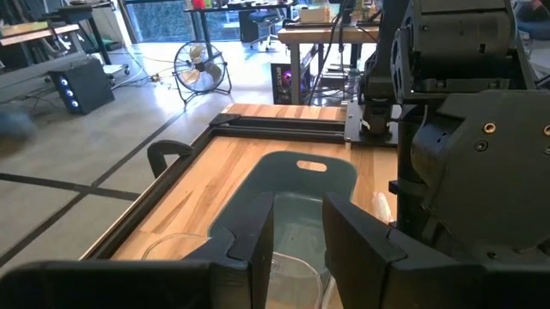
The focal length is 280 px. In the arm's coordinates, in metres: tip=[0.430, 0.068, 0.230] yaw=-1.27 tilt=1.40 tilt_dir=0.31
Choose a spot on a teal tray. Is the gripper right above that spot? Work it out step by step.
Teal tray: pixel (300, 179)
Going straight down, the gripper lands: below the picture
Offset right in the picture ≈ 0.011 m
Offset up in the picture ≈ 0.281 m
Picture right, in the arm's axes = (cos(yaw), sin(yaw)) = (cos(-1.27), sin(-1.27)) = (0.296, -0.955)
Picture up, in the arm's axes = (-sin(yaw), cos(yaw)) = (0.955, 0.296)
Move = offset right * picture right + offset up * picture up = 0.011 * (0.296, -0.955) + 0.281 * (0.955, 0.296) = (0.272, 0.073) m
Target = tip + move = (0.430, 0.068) + (0.272, 0.073) = (0.702, 0.141) m
Length of the move = sqrt(0.272^2 + 0.073^2) = 0.282 m
Lined up (within 0.02 m)? 0.282 >= 0.02, so no
